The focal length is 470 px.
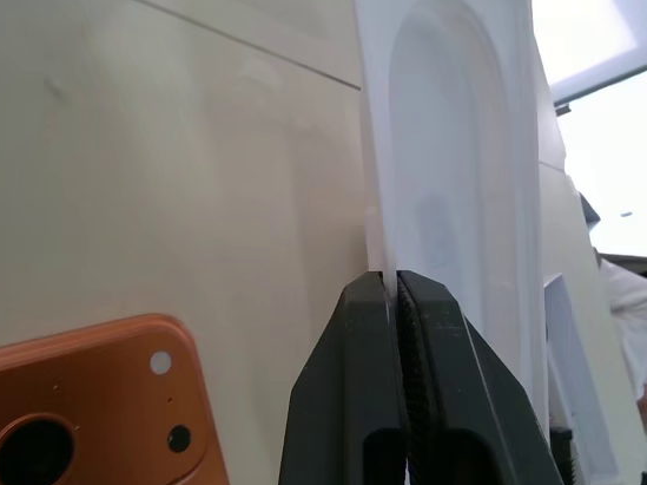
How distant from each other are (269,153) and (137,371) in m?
0.108

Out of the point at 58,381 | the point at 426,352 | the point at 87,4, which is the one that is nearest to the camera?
the point at 426,352

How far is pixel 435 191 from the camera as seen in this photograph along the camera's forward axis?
14.0 centimetres

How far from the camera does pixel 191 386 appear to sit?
0.443ft

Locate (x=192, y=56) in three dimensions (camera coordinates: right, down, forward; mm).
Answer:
(-51, -72, 183)

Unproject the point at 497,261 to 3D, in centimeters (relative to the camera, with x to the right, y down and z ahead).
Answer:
(5.8, 0.6, 15.1)

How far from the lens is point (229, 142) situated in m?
0.185

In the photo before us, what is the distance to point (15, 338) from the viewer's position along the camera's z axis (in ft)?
0.387

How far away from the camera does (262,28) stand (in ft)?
0.719

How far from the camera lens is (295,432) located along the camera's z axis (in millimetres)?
61

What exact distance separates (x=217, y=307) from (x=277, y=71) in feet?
0.388

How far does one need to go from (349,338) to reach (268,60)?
178 millimetres

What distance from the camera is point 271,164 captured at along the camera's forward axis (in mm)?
200

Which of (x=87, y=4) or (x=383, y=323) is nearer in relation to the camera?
(x=383, y=323)

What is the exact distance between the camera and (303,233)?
0.204 metres

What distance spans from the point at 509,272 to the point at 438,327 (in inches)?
3.67

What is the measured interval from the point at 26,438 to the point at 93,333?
27 millimetres

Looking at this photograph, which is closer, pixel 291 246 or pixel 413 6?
pixel 413 6

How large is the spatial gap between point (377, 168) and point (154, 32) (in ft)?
0.413

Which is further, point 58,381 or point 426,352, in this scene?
point 58,381

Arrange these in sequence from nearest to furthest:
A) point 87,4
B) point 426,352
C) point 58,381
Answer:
point 426,352 → point 58,381 → point 87,4

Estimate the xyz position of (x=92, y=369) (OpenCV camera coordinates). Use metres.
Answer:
(-0.057, 0.032, 0.117)

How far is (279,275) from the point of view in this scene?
188 millimetres
